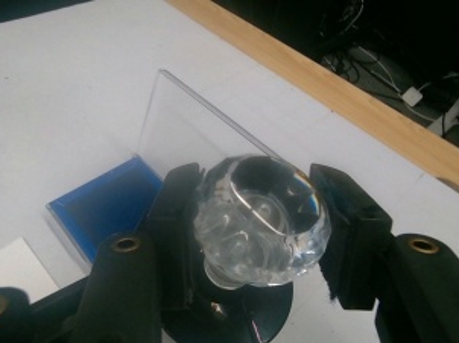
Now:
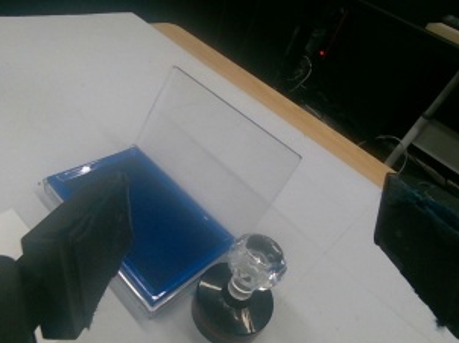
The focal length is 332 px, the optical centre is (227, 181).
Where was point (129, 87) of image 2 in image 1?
[138, 81]
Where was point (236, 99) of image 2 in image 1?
[253, 76]
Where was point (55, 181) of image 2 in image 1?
[57, 206]
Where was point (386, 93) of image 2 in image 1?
[456, 22]
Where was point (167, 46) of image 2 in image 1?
[180, 22]
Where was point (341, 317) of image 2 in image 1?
[356, 336]
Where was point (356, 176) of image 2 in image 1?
[391, 157]
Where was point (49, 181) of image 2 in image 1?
[52, 206]
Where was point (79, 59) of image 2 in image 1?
[87, 57]
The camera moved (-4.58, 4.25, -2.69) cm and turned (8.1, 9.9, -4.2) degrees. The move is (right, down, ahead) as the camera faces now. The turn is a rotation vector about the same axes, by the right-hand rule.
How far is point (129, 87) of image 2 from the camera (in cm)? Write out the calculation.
Match in image 1: (138, 81)
Lens distortion: small
Corrected for the turn = (138, 81) rotated by (-8.1, -9.9, 4.2) degrees = (83, 118)
Shift in x = 83 - 129 = -46 px
Pixels from centre = 83 - 227 = -144 px
Depth = (focal length * move right - pixels from centre * move ahead) / shift = (332 * (-4.58) - (-144) * (-2.69)) / (-46) = (-1520.56 - 387.36) / (-46) = -1907.92 / (-46) = 41.5 cm
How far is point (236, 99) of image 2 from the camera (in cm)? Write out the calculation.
Match in image 1: (253, 76)
Lens distortion: small
Corrected for the turn = (253, 76) rotated by (-8.1, -9.9, 4.2) degrees = (201, 126)
Shift in x = 201 - 236 = -35 px
Pixels from centre = 201 - 227 = -26 px
Depth = (focal length * move right - pixels from centre * move ahead) / shift = (332 * (-4.58) - (-26) * (-2.69)) / (-35) = (-1520.56 - 69.94) / (-35) = -1590.5 / (-35) = 45.4 cm
